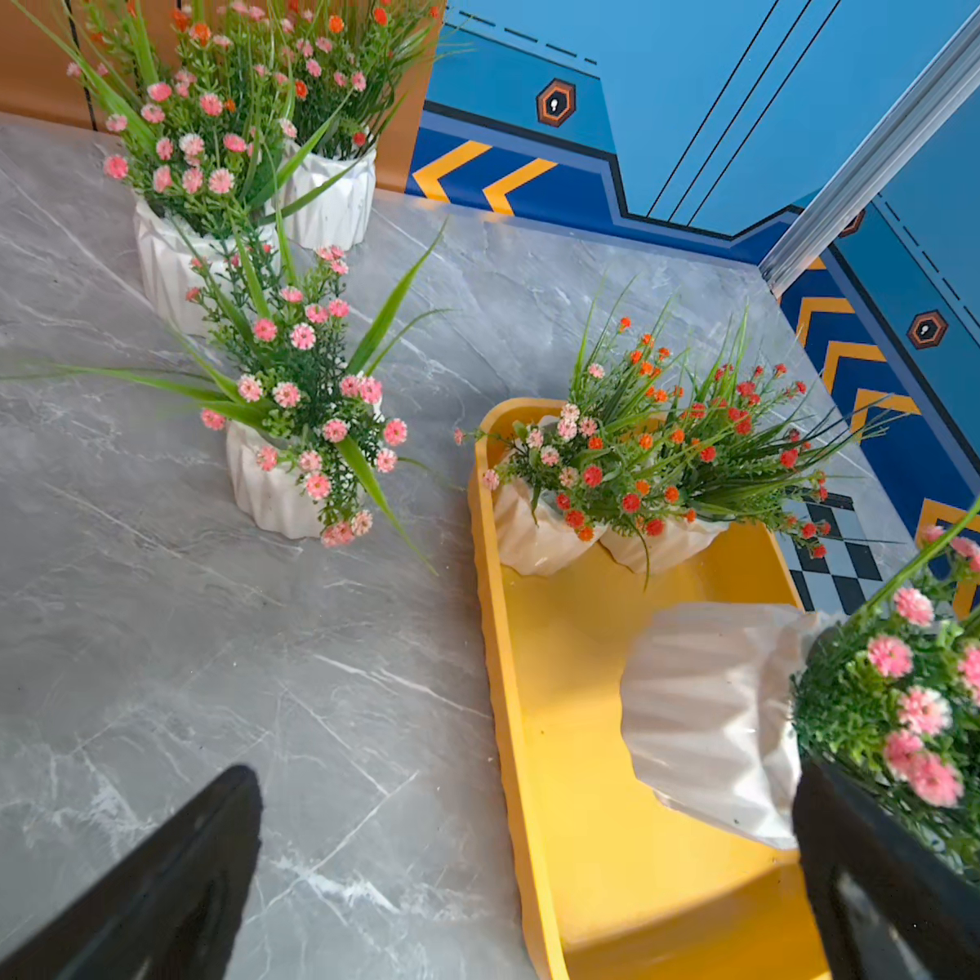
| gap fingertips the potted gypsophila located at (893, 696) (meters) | 0.14 |
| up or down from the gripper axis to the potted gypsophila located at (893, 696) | down |
